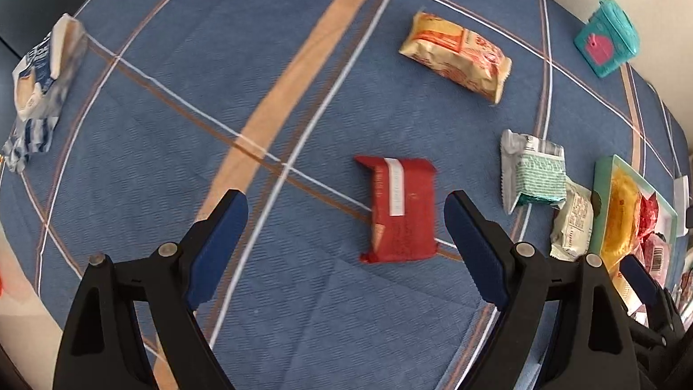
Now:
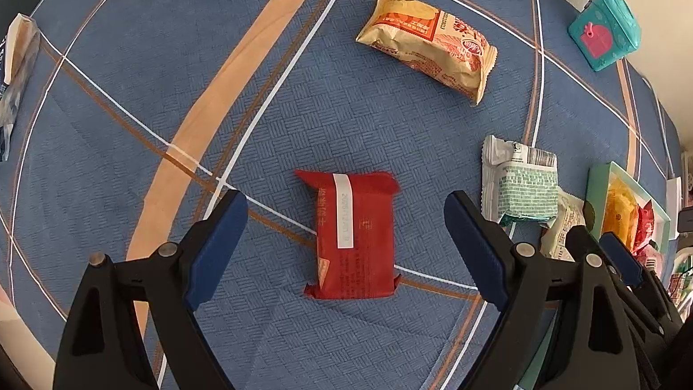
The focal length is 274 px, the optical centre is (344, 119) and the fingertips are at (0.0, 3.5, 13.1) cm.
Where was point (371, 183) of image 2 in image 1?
[416, 164]
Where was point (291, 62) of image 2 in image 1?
[344, 69]
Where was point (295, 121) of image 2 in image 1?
[350, 117]
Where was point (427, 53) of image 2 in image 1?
[455, 63]
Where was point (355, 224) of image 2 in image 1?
[405, 196]
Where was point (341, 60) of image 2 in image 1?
[386, 68]
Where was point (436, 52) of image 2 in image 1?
[462, 62]
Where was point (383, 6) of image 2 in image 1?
[418, 24]
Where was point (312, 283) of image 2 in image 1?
[365, 252]
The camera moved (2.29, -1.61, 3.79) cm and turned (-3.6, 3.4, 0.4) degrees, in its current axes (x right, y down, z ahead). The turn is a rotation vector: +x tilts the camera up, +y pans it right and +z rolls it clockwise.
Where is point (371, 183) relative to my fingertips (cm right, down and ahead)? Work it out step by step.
Same point in image 1: (416, 164)
Lens distortion: small
Corrected for the turn = (416, 164) rotated by (3.6, -3.4, -0.4) degrees = (399, 146)
Parallax in y = 146 - 183 = -37 px
Pixels from centre = 146 - 119 = 27 px
Depth = (focal length * move down - pixels from centre * move ahead) / parallax = (274 * (-1.61) - 27 * 3.79) / (-37) = (-441.14 - 102.33) / (-37) = -543.47 / (-37) = 14.7 cm
Right of the camera = (x - centre x) * depth / focal length = (371 - 344) * 14.7 / 274 = 1.4 cm
Down from the camera = (y - centre y) * depth / focal length = (183 - 119) * 14.7 / 274 = 3.4 cm
Offset = (right, down, depth) - fingertips = (1.4, 3.4, 14.7) - (0.0, 3.5, 13.1) = (1.4, -0.1, 1.6) cm
Would the fingertips close on that exact spot? no
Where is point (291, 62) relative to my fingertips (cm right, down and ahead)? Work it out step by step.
Same point in image 1: (344, 69)
Lens distortion: small
Corrected for the turn = (344, 69) rotated by (3.6, -3.4, -0.4) degrees = (327, 51)
Parallax in x = 327 - 291 = 36 px
Pixels from centre = 327 - 344 = -17 px
Depth = (focal length * move right - pixels from centre * move ahead) / parallax = (274 * 2.29 - (-17) * 3.79) / 36 = (627.46 - (-64.43)) / 36 = 691.89 / 36 = 19.2 cm
Right of the camera = (x - centre x) * depth / focal length = (291 - 344) * 19.2 / 274 = -3.7 cm
Down from the camera = (y - centre y) * depth / focal length = (62 - 119) * 19.2 / 274 = -4.0 cm
Offset = (right, down, depth) - fingertips = (-3.7, -4.0, 19.2) - (0.0, 3.5, 13.1) = (-3.7, -7.5, 6.1) cm
Would the fingertips close on that exact spot? no
